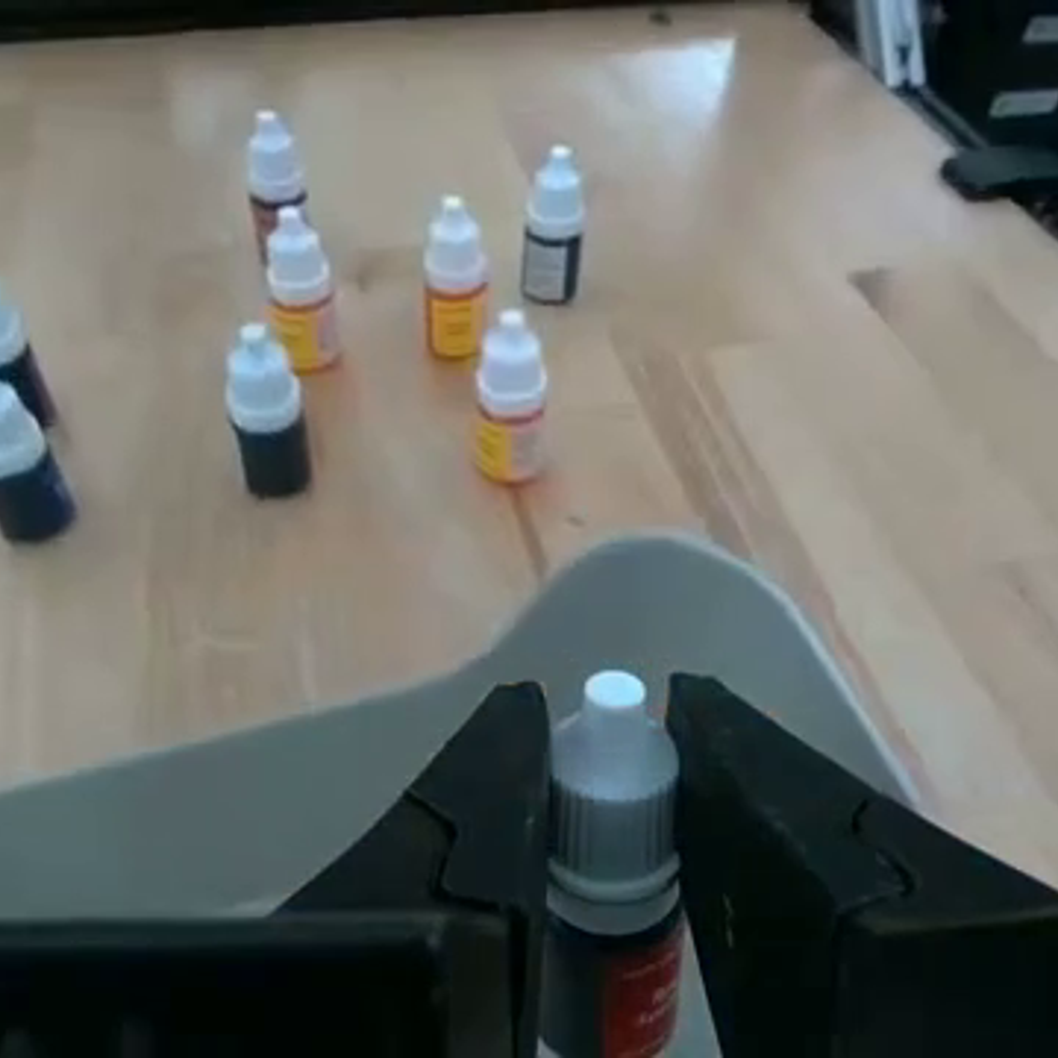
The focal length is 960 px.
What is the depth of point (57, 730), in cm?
20.1
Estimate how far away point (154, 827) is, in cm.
15.4
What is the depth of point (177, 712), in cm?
20.5
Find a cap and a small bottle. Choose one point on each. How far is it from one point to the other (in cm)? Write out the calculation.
Cap: pixel (612, 750), depth ≈ 9.1 cm
Small bottle: pixel (1, 439), depth ≈ 21.1 cm
Difference in the image plane ≈ 13.0 cm
Depth difference = 21.1 - 9.1 = 12.0 cm
Straight-line distance = sqrt(difference in the image plane^2 + depth difference^2) = sqrt(13.0^2 + 12.0^2) = 17.7 cm
